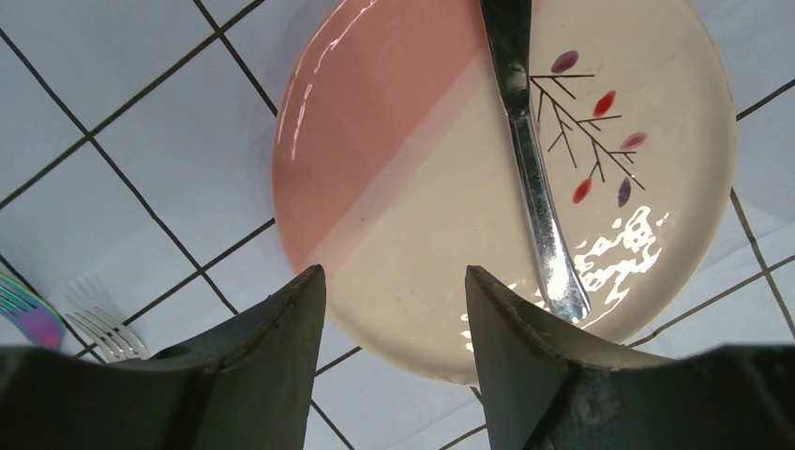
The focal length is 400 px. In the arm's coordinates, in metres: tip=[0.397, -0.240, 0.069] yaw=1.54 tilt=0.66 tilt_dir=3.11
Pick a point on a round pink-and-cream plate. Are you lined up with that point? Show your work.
Round pink-and-cream plate: at (375, 141)
Where the gripper would land if it went straight down: (396, 241)
Offset right in the picture ≈ -0.008 m
Offset up in the picture ≈ 0.048 m
Picture right, in the arm's axes = (cos(yaw), sin(yaw)) = (cos(1.54), sin(1.54)) = (0.031, 1.000)
Picture up, in the arm's axes = (-sin(yaw), cos(yaw)) = (-1.000, 0.031)
Move = offset right × picture right + offset up × picture up = -0.008 × (0.031, 1.000) + 0.048 × (-1.000, 0.031) = (-0.048, -0.007) m
Target = tip + move = (0.397, -0.240) + (-0.048, -0.007) = (0.349, -0.247) m
Distance to move = √((-0.048)² + (-0.007)²) = 0.049 m
Lined up (within 0.02 m)? 0.049 ≥ 0.02, so no
